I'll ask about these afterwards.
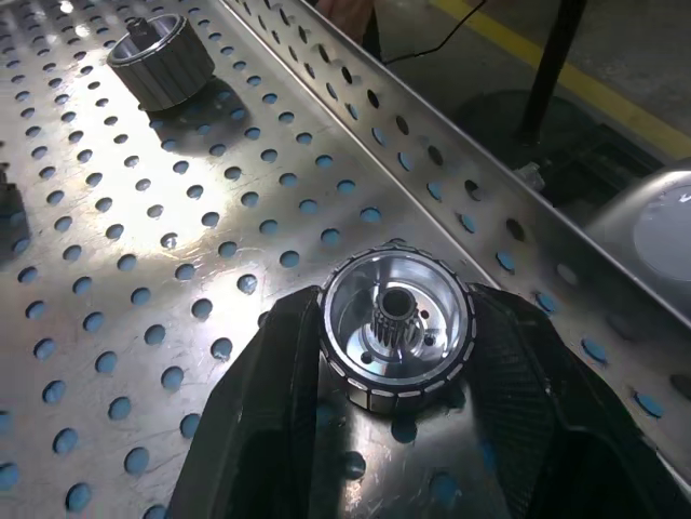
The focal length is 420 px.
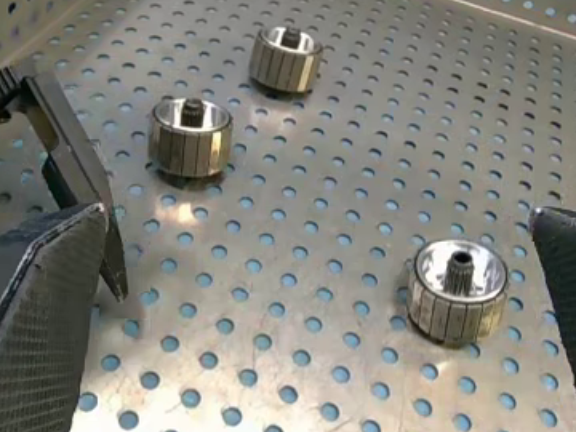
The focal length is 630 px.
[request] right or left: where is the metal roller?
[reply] left
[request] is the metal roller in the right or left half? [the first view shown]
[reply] left
